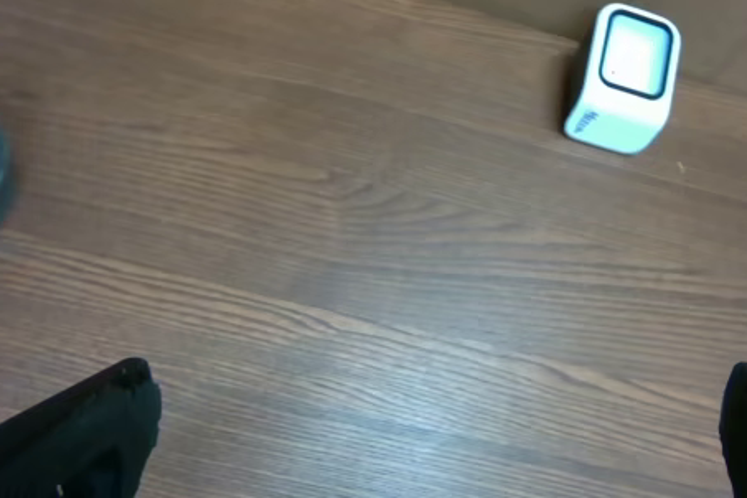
**Before I do anything, I need to know how wide the white boxy barcode scanner is. Report lengths in cm. Tell me briefly.**
About 9.4 centimeters, judging by the image.

**Can you estimate how long the white boxy barcode scanner is? Report lengths in cm. Tell me briefly.**
Looks like 13.9 centimeters.

